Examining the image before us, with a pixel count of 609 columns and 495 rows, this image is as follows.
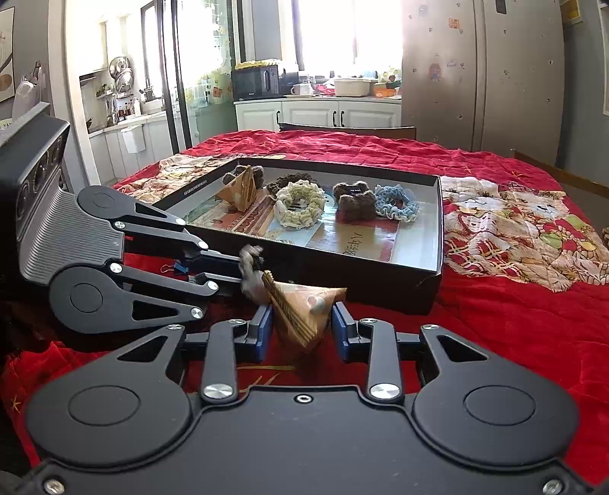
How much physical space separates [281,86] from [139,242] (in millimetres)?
2130

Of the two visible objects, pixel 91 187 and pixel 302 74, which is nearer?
pixel 91 187

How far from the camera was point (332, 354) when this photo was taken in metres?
0.17

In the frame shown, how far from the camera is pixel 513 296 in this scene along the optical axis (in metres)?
0.20

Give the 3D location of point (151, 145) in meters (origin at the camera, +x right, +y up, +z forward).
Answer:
(-1.558, 0.972, 2.511)

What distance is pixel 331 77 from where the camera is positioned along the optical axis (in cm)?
203.7

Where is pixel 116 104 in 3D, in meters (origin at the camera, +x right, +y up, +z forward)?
(-2.570, 1.861, 2.952)

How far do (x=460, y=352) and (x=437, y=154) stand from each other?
59.7 centimetres

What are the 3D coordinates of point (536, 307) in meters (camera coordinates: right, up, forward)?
(0.206, -0.060, 0.181)

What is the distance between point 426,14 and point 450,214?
132.5cm

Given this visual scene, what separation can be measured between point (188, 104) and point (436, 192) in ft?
6.88

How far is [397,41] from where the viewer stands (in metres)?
1.71

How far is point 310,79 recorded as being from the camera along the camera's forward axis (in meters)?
2.00

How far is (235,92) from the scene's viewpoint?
2110mm

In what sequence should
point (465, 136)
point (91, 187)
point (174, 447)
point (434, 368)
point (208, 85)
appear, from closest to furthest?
point (174, 447) → point (434, 368) → point (91, 187) → point (465, 136) → point (208, 85)

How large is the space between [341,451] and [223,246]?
224 millimetres

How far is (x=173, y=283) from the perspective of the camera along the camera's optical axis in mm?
153

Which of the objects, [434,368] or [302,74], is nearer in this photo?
[434,368]

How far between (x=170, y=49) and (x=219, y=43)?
0.58 meters

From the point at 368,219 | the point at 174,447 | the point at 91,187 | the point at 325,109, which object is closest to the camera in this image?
the point at 174,447

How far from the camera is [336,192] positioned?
331mm

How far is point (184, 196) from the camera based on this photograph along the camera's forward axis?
1.193ft

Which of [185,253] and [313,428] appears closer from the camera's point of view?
[313,428]
